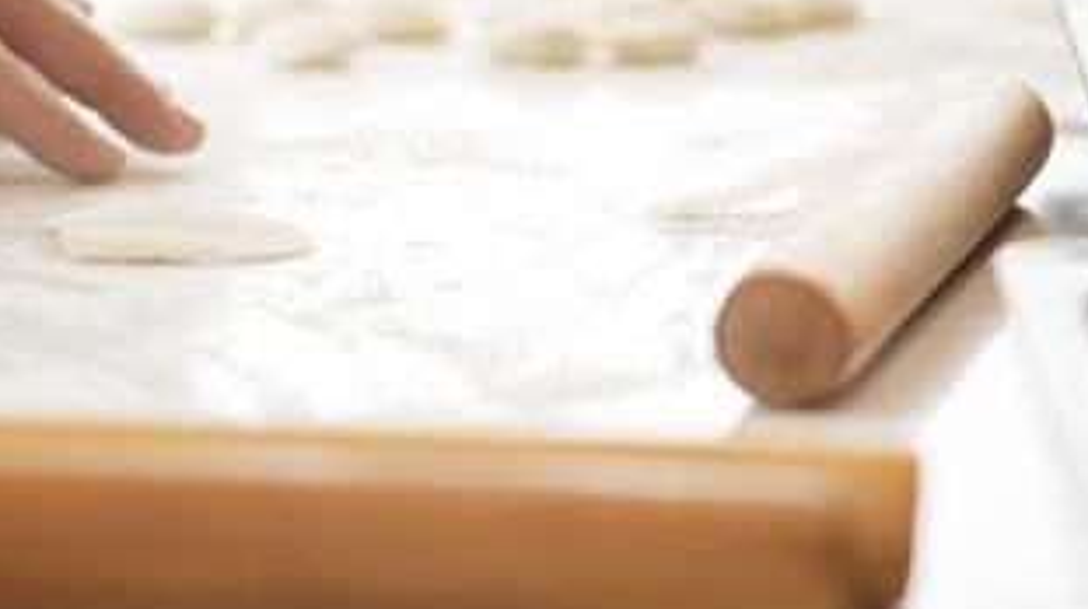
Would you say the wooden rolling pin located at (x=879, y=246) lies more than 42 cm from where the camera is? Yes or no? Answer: Yes.
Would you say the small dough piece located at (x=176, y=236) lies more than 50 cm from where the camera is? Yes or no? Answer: Yes.
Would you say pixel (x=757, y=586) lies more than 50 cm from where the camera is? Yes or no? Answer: Yes.
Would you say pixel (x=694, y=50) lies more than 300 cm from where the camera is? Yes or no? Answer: No.
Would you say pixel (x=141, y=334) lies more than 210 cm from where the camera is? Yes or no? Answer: No.
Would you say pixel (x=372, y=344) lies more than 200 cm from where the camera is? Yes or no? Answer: No.
